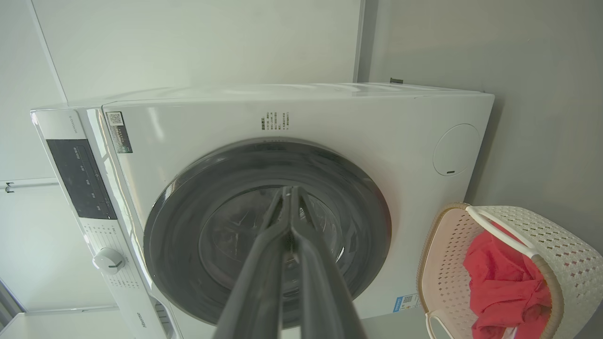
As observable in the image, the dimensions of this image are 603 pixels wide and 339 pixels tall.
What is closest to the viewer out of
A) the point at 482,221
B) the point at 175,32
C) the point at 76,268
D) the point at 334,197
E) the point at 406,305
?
the point at 482,221

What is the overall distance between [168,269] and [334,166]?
0.383m

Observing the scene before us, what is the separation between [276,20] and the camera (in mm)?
901

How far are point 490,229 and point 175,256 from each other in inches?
21.80

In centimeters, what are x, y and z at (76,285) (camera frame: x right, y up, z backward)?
(-148.5, -65.2, -147.7)

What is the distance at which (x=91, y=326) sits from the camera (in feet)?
5.099

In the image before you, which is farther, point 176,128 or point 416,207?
point 416,207

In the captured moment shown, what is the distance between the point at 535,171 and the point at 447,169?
14.5 centimetres

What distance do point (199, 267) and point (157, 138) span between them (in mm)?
279

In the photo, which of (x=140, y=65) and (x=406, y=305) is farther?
(x=140, y=65)

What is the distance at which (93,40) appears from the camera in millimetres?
845

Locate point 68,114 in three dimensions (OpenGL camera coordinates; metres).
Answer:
(-0.411, 0.128, -0.395)

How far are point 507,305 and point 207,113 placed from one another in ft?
1.948

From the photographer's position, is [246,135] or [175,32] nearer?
[246,135]

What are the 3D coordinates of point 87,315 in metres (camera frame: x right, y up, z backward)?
(-1.479, -0.891, -1.541)

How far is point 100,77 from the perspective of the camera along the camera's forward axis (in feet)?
2.962

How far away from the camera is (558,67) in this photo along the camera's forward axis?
1.191 ft

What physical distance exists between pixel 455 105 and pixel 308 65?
707 mm

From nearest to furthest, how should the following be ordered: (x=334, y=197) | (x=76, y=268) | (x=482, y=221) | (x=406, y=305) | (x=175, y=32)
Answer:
(x=482, y=221), (x=334, y=197), (x=406, y=305), (x=175, y=32), (x=76, y=268)

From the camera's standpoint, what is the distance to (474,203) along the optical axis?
0.556 m

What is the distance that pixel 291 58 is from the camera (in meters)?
0.974

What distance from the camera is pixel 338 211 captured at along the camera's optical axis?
49.0 centimetres

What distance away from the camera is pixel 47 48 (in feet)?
2.720
